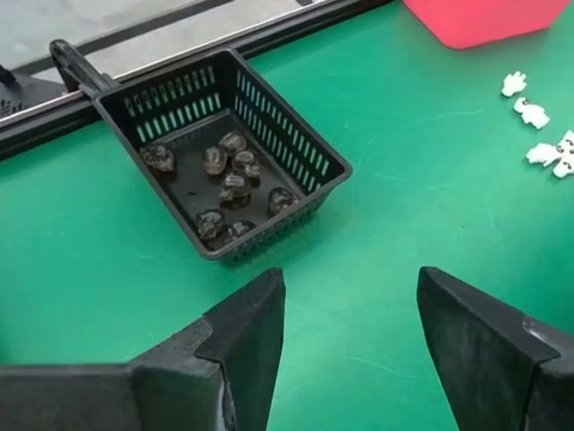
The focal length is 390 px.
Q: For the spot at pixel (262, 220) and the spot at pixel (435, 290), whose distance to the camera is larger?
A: the spot at pixel (262, 220)
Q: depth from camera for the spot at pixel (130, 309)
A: 10.5 inches
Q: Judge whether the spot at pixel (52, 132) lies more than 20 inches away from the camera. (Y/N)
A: N
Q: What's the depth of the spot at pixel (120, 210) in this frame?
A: 12.0 inches
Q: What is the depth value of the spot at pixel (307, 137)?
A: 11.0 inches
